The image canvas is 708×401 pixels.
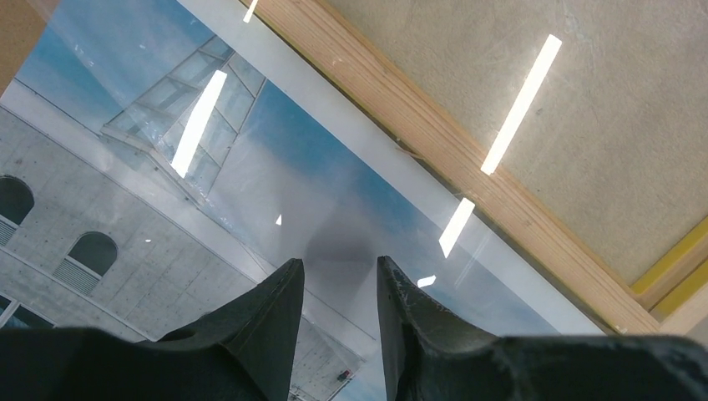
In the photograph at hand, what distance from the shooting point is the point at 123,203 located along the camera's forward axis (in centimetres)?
14.7

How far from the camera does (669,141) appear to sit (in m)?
0.161

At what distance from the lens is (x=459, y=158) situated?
145 mm

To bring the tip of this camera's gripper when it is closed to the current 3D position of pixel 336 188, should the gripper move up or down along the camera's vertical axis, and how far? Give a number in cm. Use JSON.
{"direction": "up", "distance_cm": 3.2}

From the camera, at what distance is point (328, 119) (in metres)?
0.145

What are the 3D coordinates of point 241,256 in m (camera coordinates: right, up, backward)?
(-0.052, -0.023, -0.157)

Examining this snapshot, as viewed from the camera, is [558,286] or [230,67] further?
[558,286]

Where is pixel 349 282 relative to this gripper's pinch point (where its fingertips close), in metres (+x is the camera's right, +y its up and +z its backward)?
(0.003, -0.011, -0.016)

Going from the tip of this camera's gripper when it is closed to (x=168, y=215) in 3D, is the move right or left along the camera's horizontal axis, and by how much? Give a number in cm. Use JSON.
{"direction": "left", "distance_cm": 7.3}

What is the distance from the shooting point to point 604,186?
0.164 meters

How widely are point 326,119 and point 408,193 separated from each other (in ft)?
0.153

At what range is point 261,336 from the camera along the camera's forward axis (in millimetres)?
78

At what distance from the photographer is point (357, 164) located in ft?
0.493

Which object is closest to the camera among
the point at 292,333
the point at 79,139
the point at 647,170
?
the point at 292,333

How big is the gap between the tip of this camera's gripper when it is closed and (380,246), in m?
0.022

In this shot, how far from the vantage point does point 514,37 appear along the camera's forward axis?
0.145 meters

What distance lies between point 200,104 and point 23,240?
95 millimetres

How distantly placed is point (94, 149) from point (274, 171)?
2.78 inches

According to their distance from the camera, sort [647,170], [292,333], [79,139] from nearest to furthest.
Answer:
[292,333]
[79,139]
[647,170]

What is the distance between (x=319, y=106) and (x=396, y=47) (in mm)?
39

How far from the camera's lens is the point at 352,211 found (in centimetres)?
15.6

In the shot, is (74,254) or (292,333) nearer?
(292,333)

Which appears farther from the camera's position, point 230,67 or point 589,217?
point 589,217

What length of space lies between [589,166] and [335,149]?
0.115 m

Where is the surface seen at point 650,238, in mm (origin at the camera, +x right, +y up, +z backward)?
(142, -17, -173)

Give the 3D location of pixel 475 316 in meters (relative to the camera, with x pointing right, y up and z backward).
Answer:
(0.056, -0.054, -0.173)

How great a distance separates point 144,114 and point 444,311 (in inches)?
5.17
